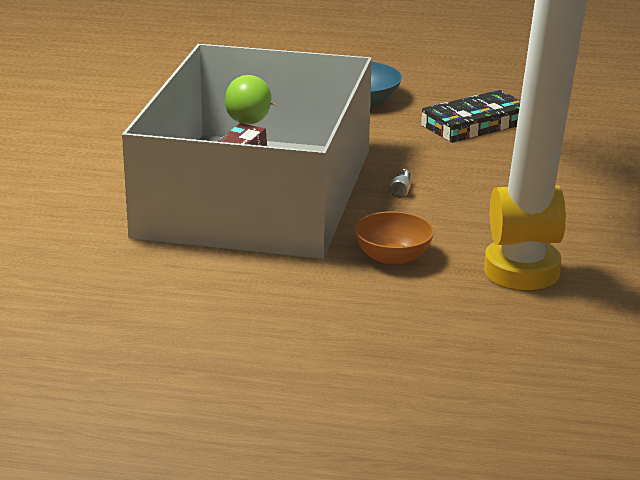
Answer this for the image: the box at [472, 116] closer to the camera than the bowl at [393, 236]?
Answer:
No
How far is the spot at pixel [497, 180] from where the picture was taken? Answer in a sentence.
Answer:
The estimated depth of the spot at pixel [497, 180] from the camera is 7.3 ft.
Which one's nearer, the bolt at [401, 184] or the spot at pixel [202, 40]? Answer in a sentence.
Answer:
Between the spot at pixel [202, 40] and the bolt at [401, 184], the nearer to the camera turns out to be the bolt at [401, 184].
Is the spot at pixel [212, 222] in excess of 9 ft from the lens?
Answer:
No
